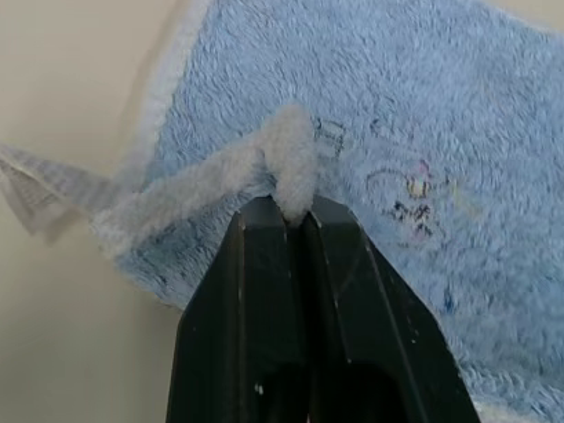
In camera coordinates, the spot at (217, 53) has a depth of 15 centimeters.
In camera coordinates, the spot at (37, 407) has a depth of 11 centimeters.
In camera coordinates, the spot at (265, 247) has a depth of 7 centimeters.
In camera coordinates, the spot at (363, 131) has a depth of 14 centimeters.
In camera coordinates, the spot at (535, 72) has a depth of 18 centimeters.
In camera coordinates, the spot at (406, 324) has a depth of 7 centimeters.
